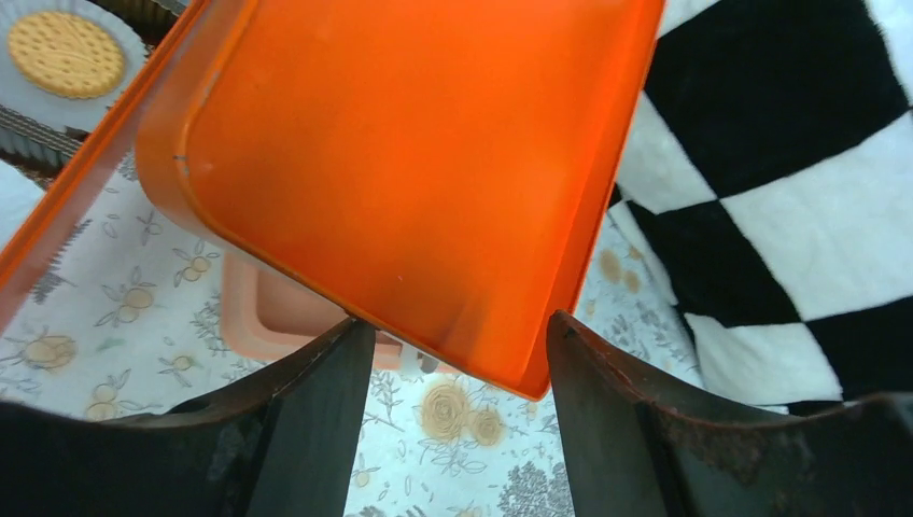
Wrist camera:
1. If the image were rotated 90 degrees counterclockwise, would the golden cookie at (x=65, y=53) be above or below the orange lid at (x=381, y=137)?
below
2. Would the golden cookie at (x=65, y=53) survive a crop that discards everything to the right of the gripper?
yes
